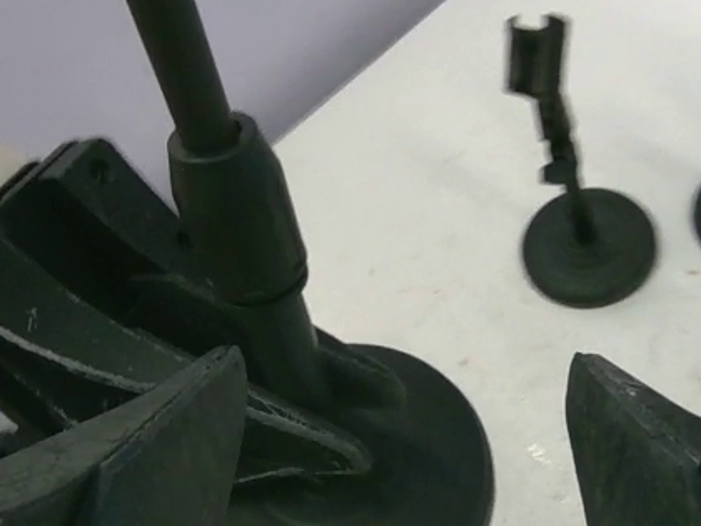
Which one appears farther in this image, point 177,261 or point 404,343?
point 404,343

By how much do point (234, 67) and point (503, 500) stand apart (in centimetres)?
53.9

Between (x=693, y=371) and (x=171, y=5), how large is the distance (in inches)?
19.79

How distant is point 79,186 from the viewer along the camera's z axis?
0.713ft

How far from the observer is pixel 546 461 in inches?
20.84

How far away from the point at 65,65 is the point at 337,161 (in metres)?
0.276

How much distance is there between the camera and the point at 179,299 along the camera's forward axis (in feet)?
0.723

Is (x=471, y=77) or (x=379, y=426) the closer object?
(x=379, y=426)

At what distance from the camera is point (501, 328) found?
60.4 centimetres

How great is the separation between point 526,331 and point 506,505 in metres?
0.144

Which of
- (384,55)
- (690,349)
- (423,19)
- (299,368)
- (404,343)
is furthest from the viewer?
(423,19)

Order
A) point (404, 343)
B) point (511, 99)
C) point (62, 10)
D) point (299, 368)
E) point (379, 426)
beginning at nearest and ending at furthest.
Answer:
point (299, 368)
point (379, 426)
point (404, 343)
point (62, 10)
point (511, 99)

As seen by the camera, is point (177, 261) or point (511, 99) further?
point (511, 99)

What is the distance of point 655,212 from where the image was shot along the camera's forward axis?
1.985 ft

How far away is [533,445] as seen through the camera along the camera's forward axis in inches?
21.24

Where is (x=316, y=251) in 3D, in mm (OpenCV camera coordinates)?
(-32, -11, 728)

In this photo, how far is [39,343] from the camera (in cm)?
19.9

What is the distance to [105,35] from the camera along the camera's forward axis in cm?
71.3

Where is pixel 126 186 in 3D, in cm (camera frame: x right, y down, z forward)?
(-6.7, -2.3, 22.8)

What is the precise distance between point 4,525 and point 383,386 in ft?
0.531

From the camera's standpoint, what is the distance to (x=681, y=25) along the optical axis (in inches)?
27.75

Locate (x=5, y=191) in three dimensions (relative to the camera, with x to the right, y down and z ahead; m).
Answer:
(-0.102, -0.021, 0.226)

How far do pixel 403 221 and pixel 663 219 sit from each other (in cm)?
24.1
